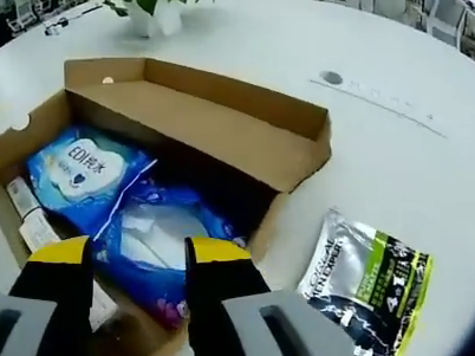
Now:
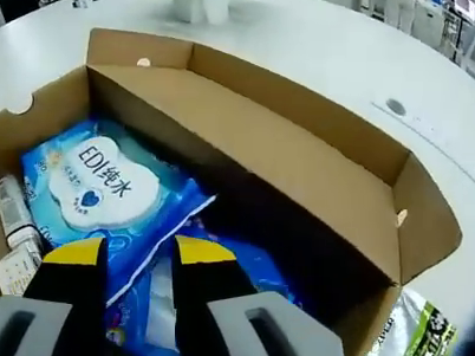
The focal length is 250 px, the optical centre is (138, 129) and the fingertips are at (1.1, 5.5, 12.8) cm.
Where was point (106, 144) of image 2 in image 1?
[87, 143]
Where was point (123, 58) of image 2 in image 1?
[92, 79]
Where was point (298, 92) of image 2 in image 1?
[228, 84]
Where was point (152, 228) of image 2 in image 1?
[120, 186]
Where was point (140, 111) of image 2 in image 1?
[107, 117]
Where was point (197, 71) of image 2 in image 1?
[151, 80]
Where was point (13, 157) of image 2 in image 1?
[19, 164]
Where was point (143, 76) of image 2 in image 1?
[108, 90]
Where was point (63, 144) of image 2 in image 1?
[55, 149]
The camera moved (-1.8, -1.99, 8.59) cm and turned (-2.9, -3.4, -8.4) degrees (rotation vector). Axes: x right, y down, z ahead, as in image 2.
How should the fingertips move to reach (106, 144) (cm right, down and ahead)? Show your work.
Same point in image 1: (87, 143)
Lens distortion: small
With the camera's turn undone = (87, 143) rotated by (2.9, 3.4, 8.4) degrees = (102, 124)
Shift in y = 124 - 144 = -20 px
Pixels from centre = 124 - 129 = -5 px
Depth = (focal length · move down - pixels from centre · move ahead) / shift = (250 · (-1.99) - (-5) · 8.59) / (-20) = (-497.5 - (-42.95)) / (-20) = -454.55 / (-20) = 22.7 cm
Right of the camera = (x - centre x) · depth / focal length = (106 - 138) · 22.7 / 250 = -2.9 cm
Down from the camera = (y - centre y) · depth / focal length = (144 - 129) · 22.7 / 250 = 1.4 cm
From the fingertips = (right, down, depth) - fingertips = (-2.9, 1.4, 22.7) - (1.1, 5.5, 12.8) = (-4.0, -4.1, 9.9) cm
Would the fingertips close on that exact spot? no
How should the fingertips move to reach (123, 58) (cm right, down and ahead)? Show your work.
Same point in image 1: (92, 79)
Lens distortion: small
With the camera's turn undone = (92, 79) rotated by (2.9, 3.4, 8.4) degrees = (115, 61)
Shift in x = 115 - 123 = -8 px, too small to triangulate
Estimated depth ≈ 26.5 cm
Right of the camera ≈ -1.6 cm
Down from the camera ≈ -7.8 cm
From the fingertips = (right, down, depth) - fingertips = (-1.6, -7.8, 26.5) - (1.1, 5.5, 12.8) = (-2.7, -13.3, 13.7) cm
Would the fingertips close on that exact spot? no
